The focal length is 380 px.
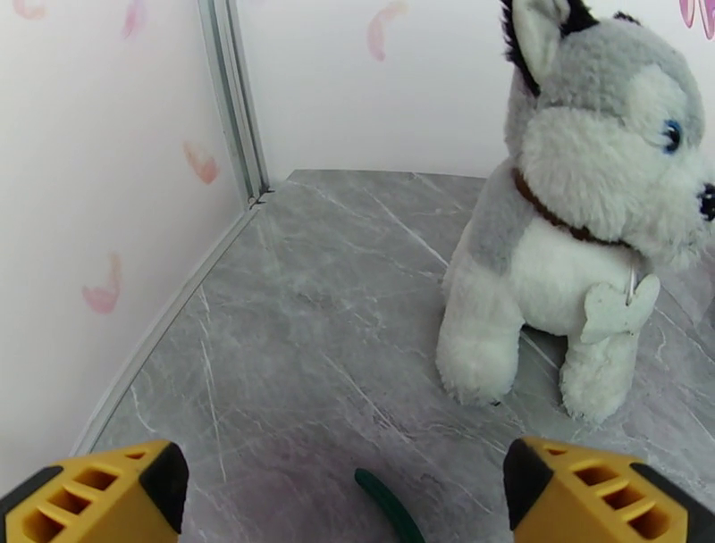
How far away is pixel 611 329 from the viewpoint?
147 millimetres

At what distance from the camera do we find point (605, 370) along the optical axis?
0.550ft

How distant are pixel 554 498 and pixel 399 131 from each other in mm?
428

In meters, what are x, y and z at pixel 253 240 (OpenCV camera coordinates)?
(-0.093, -0.039, 0.369)

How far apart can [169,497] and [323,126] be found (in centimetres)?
44.7

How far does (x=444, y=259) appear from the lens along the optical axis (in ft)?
1.03

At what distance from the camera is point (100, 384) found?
28.6 cm

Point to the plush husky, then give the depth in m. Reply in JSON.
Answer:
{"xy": [572, 223], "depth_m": 0.134}

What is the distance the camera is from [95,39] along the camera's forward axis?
220 millimetres

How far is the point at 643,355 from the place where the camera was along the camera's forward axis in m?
0.21

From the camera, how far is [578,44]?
93mm

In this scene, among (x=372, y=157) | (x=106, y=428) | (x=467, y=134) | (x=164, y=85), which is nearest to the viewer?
(x=106, y=428)

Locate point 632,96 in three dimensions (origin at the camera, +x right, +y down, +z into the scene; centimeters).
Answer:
(10.0, -6.4, 8.7)

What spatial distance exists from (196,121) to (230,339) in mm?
281

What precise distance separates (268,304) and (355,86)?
28.1cm

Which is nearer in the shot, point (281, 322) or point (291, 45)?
point (281, 322)

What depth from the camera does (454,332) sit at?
20.7 cm

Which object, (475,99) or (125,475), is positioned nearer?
(125,475)
